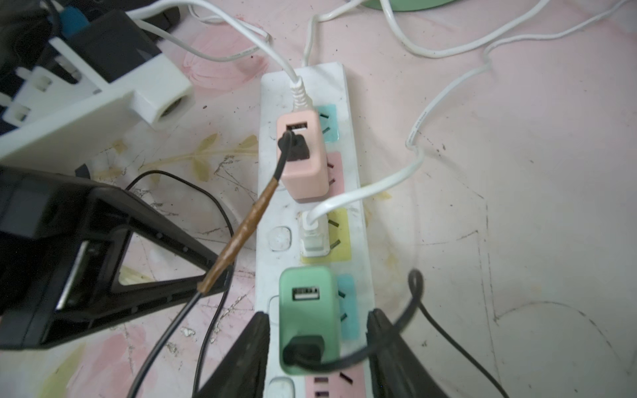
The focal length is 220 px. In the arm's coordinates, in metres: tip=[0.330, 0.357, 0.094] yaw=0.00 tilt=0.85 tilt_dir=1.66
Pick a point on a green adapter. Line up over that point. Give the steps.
Green adapter: at (308, 288)
Going straight down, the gripper lands at: (316, 324)
Gap right in the picture: about -0.002 m
Gap up in the picture: about 0.013 m
Picture right, in the arm's axes = (cos(yaw), sin(yaw)) = (cos(0.00), sin(0.00)) = (1.000, 0.000)
Picture up, in the arm's axes = (-sin(yaw), cos(yaw)) = (0.000, 1.000)
Move = gap right * picture right + gap up * picture up = -0.002 * (1.000, 0.000) + 0.013 * (0.000, 1.000) = (-0.002, 0.013) m
New position = tip + move = (0.330, 0.357) + (-0.002, 0.013) = (0.328, 0.370) m
Distance to move = sqrt((-0.002)^2 + 0.013^2) = 0.013 m
Lined up before moving (within 0.02 m)? 0.013 < 0.02, so yes
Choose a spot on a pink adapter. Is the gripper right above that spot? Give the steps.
Pink adapter: at (304, 177)
Going straight down, the gripper lands at: (316, 324)
Gap right in the picture: about -0.008 m
Gap up in the picture: about 0.068 m
Picture right, in the arm's axes = (cos(yaw), sin(yaw)) = (cos(0.00), sin(0.00)) = (1.000, 0.000)
Picture up, in the arm's axes = (-sin(yaw), cos(yaw)) = (0.000, 1.000)
Move = gap right * picture right + gap up * picture up = -0.008 * (1.000, 0.000) + 0.068 * (0.000, 1.000) = (-0.008, 0.068) m
New position = tip + move = (0.330, 0.357) + (-0.008, 0.068) = (0.322, 0.425) m
Distance to move = sqrt((-0.008)^2 + 0.068^2) = 0.068 m
Lined up (within 0.02 m)? 0.068 >= 0.02, so no
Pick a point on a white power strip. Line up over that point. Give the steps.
White power strip: at (323, 78)
Going straight down, the gripper lands at: (316, 324)
Gap right in the picture: about 0.001 m
Gap up in the picture: about 0.184 m
Picture right, in the arm's axes = (cos(yaw), sin(yaw)) = (cos(0.00), sin(0.00)) = (1.000, 0.000)
Picture up, in the arm's axes = (-sin(yaw), cos(yaw)) = (0.000, 1.000)
Move = gap right * picture right + gap up * picture up = 0.001 * (1.000, 0.000) + 0.184 * (0.000, 1.000) = (0.001, 0.184) m
New position = tip + move = (0.330, 0.357) + (0.001, 0.184) = (0.331, 0.541) m
Distance to move = sqrt(0.001^2 + 0.184^2) = 0.184 m
Lined up before moving (within 0.02 m)? 0.184 >= 0.02, so no
